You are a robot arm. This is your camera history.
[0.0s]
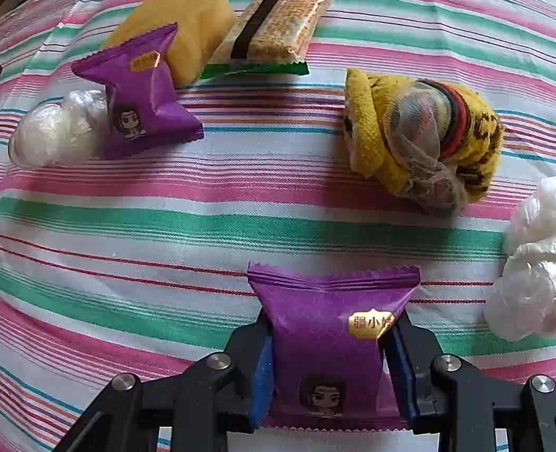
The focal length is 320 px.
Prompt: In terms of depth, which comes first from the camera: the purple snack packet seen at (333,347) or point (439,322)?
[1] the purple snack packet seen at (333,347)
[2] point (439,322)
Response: 1

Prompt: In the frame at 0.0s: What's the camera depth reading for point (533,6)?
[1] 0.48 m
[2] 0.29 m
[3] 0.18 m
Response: 3

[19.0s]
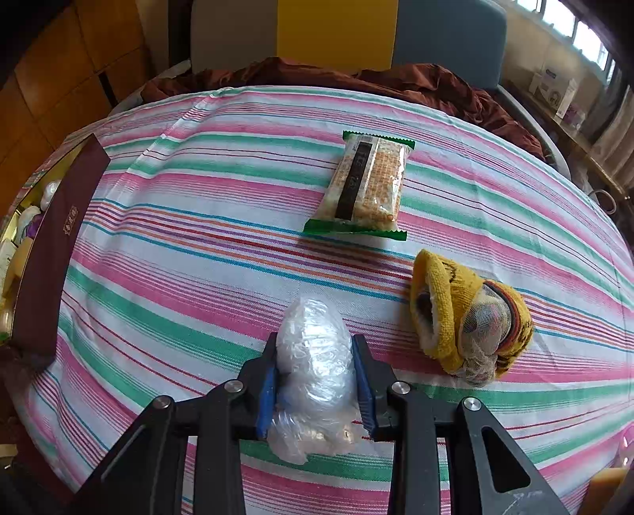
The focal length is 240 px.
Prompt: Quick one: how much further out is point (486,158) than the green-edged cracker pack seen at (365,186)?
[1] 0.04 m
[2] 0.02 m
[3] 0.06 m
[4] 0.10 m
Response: 3

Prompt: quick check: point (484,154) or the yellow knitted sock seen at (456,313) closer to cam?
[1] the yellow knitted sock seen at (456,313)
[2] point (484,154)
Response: 1

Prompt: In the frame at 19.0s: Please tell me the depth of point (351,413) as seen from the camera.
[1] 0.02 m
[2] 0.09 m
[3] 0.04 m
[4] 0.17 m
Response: 2

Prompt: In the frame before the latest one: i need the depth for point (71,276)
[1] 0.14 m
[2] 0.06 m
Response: 1

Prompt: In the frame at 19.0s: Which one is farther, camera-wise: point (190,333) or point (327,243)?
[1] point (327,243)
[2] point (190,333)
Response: 1

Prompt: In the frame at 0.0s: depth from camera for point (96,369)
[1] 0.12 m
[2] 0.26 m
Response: 1

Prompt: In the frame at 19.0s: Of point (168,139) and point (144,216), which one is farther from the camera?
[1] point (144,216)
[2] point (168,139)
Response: 2

